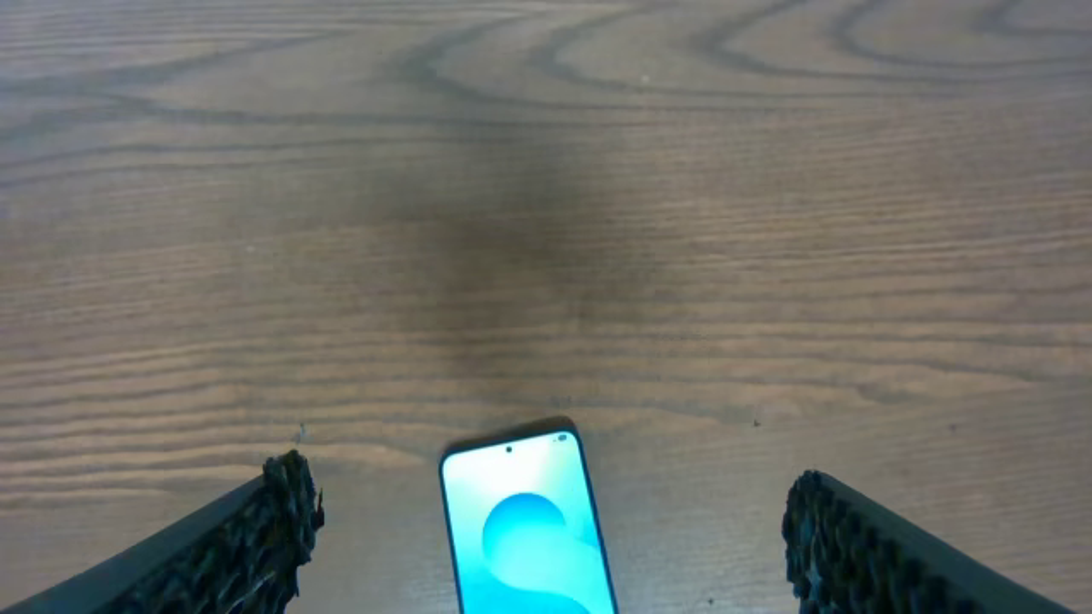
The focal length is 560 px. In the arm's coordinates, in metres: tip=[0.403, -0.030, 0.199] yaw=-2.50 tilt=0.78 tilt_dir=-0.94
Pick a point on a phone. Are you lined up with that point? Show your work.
Phone: pixel (529, 551)
Going straight down, the gripper lands at: (541, 494)
Offset right in the image ≈ -0.005 m
Offset up in the image ≈ -0.027 m
Image right, in the arm's axes = (cos(yaw), sin(yaw)) = (cos(-2.50), sin(-2.50)) = (-0.801, -0.598)
Image up, in the arm's axes = (-sin(yaw), cos(yaw)) = (0.598, -0.801)
Move = offset right * image right + offset up * image up = -0.005 * (-0.801, -0.598) + (-0.027) * (0.598, -0.801) = (-0.012, 0.025) m
Goal = tip + move = (0.403, -0.030) + (-0.012, 0.025) = (0.391, -0.005) m
Length of the move = sqrt((-0.012)^2 + 0.025^2) = 0.028 m
Lined up (within 0.02 m)? 0.028 >= 0.02, so no
